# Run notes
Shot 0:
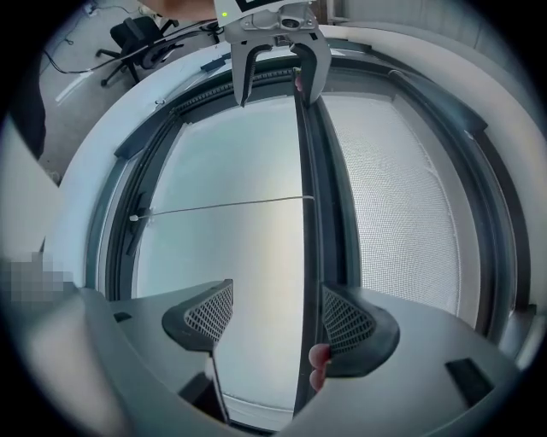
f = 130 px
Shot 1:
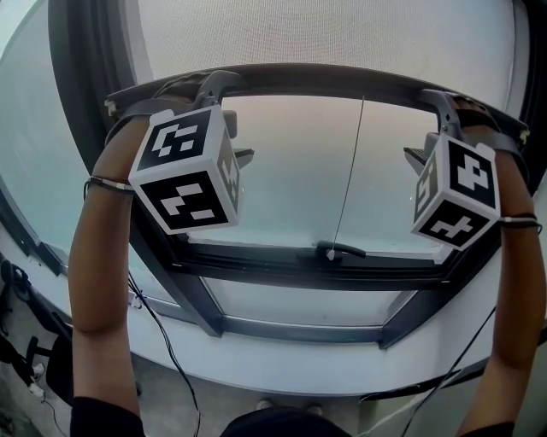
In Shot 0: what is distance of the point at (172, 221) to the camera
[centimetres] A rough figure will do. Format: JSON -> {"answer_cm": 26}
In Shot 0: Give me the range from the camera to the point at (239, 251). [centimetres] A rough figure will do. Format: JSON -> {"answer_cm": 20}
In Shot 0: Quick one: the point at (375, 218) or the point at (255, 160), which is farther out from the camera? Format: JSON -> {"answer": "point at (255, 160)"}
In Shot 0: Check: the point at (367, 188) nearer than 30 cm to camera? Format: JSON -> {"answer": true}
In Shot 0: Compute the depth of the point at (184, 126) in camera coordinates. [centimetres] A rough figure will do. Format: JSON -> {"answer_cm": 38}
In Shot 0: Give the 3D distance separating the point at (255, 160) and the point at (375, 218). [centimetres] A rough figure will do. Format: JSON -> {"answer_cm": 25}
